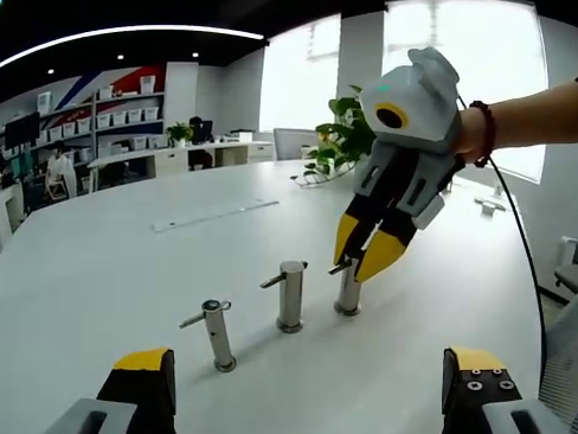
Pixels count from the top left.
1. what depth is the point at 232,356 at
17.4 cm
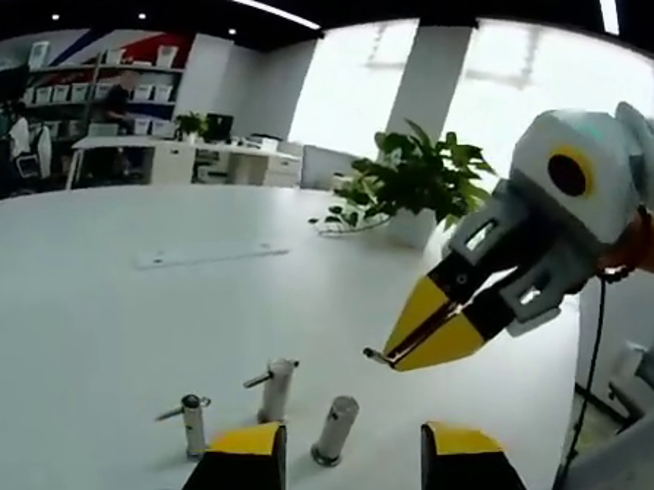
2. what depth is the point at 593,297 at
163.4 cm
